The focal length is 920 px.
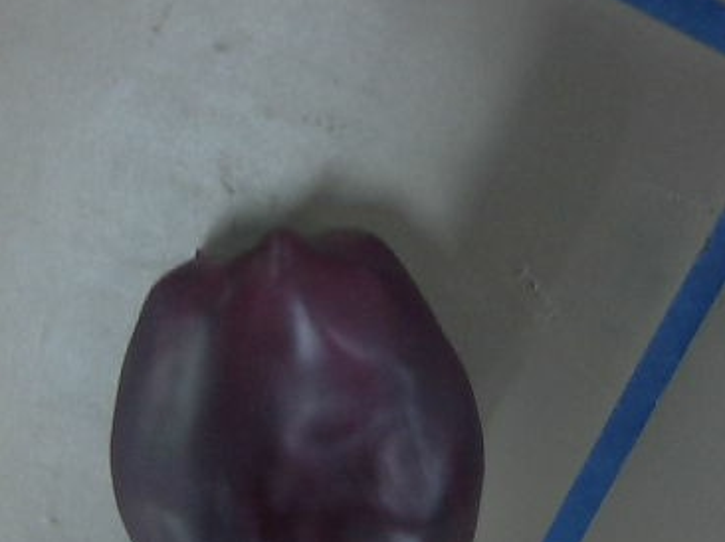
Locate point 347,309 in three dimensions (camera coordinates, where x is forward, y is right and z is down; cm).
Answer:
(17.9, -0.3, 0.8)

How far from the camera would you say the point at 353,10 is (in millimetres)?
217

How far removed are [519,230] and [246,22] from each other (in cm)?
8.1

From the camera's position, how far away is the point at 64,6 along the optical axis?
21.7 centimetres

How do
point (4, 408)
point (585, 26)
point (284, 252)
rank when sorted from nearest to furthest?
point (284, 252) < point (585, 26) < point (4, 408)

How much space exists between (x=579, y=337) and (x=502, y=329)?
2.0 cm

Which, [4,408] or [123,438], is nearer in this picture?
[123,438]

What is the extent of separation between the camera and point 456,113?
0.222 meters

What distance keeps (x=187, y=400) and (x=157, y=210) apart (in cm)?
6.2

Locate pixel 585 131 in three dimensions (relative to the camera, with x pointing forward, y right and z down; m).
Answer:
(0.222, 0.054, -0.034)

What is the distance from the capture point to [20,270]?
23.1 centimetres

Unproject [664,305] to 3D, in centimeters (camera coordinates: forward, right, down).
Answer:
(23.2, 7.7, 0.9)

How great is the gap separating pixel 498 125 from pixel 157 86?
3.16 inches

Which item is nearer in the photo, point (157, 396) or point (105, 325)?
point (157, 396)

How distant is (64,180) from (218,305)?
0.066 m

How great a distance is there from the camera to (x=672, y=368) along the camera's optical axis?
23.5cm

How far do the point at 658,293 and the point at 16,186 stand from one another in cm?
16.0

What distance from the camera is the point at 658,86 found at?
22.0cm

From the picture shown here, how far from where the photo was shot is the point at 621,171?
224mm

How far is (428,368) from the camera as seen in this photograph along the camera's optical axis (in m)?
0.183

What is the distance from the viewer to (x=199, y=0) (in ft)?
0.711

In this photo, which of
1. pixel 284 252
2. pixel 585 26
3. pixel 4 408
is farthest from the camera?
pixel 4 408

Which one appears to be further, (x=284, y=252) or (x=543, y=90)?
(x=543, y=90)
